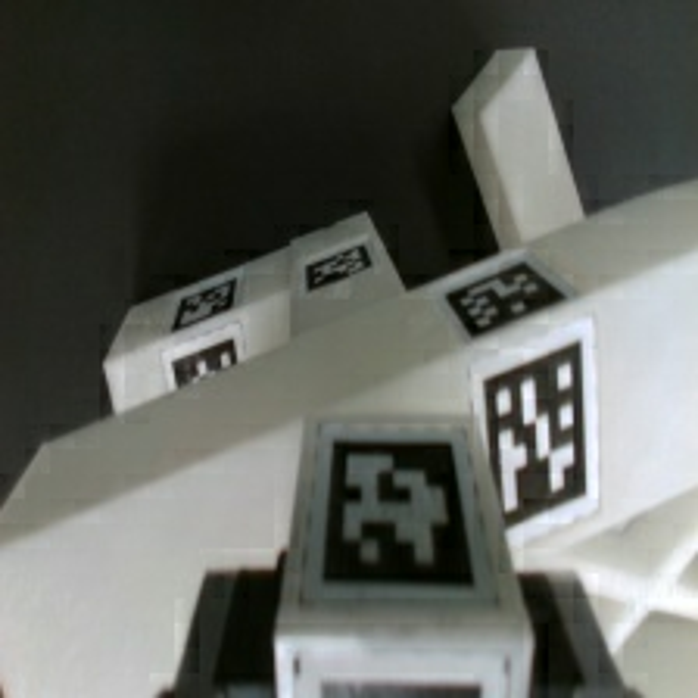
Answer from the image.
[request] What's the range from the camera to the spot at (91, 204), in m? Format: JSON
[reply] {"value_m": 0.178}
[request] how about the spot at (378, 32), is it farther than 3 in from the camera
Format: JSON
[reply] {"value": true}
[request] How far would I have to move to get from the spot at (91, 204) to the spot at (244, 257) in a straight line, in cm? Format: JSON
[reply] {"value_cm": 5.4}
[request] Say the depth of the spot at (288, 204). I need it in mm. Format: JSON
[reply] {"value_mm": 186}
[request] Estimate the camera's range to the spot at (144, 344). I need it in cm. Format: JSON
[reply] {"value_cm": 15.2}
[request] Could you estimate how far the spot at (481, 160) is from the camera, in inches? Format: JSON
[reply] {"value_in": 6.9}
